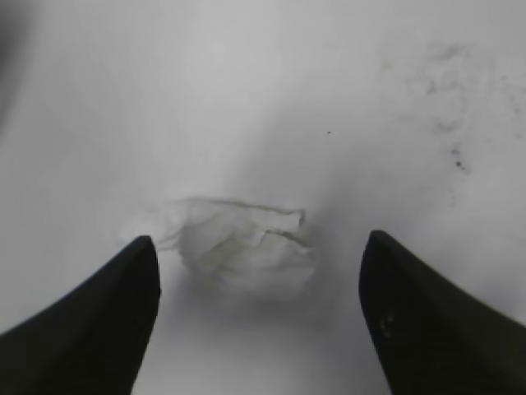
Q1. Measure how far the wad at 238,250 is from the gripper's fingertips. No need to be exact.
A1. Roughly 3 cm

